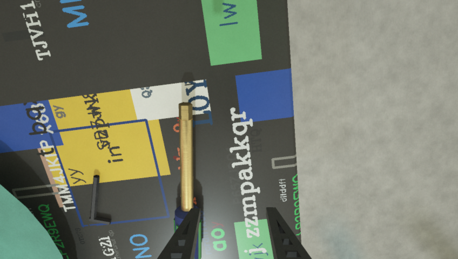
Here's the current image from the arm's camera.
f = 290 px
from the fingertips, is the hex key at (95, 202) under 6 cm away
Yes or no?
no
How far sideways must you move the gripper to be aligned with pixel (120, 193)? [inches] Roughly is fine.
left: 3 in
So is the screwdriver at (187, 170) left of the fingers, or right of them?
left
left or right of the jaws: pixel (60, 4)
left
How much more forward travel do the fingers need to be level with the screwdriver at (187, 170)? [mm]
51 mm
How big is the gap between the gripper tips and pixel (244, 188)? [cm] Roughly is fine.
7 cm
